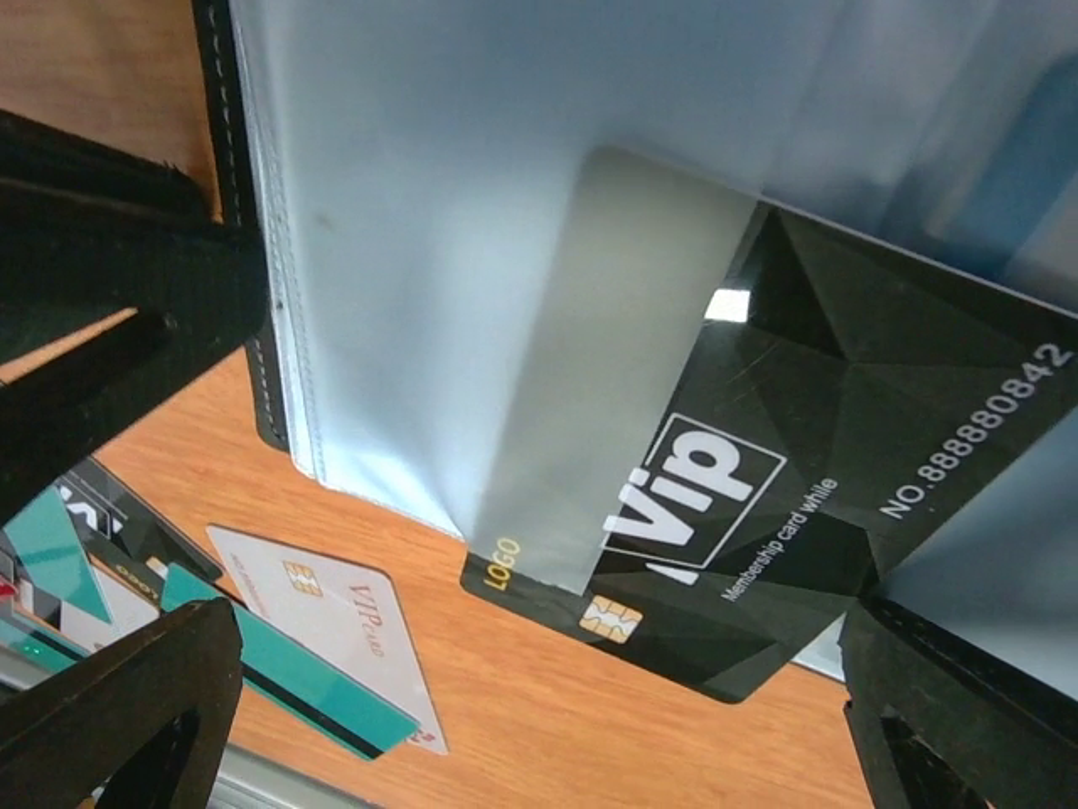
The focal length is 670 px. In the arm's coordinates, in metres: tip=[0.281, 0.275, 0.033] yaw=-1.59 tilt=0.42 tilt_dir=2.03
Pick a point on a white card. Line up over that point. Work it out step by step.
White card: pixel (339, 607)
Spot straight below the gripper: (568, 568)
Gap right in the picture ~ -0.062 m
Gap up in the picture ~ -0.056 m
Picture right, in the arm's axes = (cos(yaw), sin(yaw)) = (cos(-1.59), sin(-1.59)) = (-0.019, -1.000)
Picture up, in the arm's axes = (-sin(yaw), cos(yaw)) = (1.000, -0.019)
Move = gap right * picture right + gap up * picture up = -0.062 * (-0.019, -1.000) + (-0.056) * (1.000, -0.019) = (-0.055, 0.063) m
Target = tip + move = (0.281, 0.275) + (-0.055, 0.063) = (0.226, 0.338) m
Distance to move = sqrt((-0.055)**2 + 0.063**2) = 0.084 m
Lined up before the move (within 0.02 m)? 0.084 >= 0.02, so no
